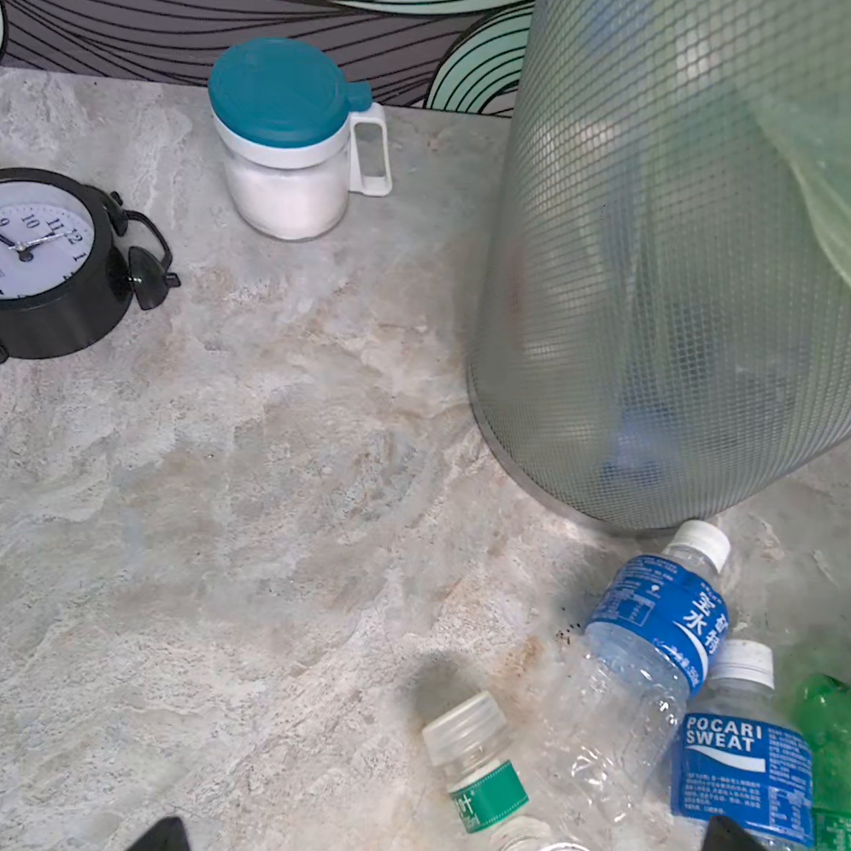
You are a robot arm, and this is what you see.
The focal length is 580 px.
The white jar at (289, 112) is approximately 0.103 metres in width.
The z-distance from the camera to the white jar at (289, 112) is 0.348 metres.
